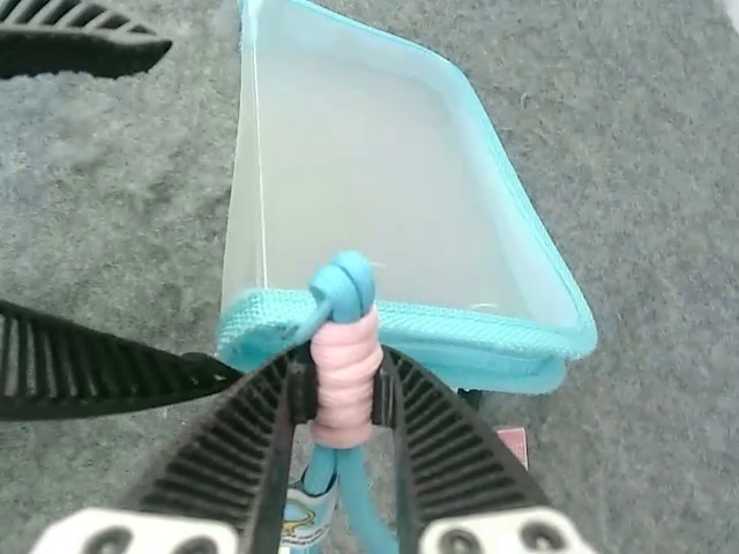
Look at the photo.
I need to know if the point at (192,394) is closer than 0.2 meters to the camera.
Yes
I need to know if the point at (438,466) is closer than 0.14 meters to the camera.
Yes
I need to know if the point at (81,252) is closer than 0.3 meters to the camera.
Yes
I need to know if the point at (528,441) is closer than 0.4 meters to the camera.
Yes
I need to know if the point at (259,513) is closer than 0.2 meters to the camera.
Yes
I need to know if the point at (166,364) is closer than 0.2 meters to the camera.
Yes
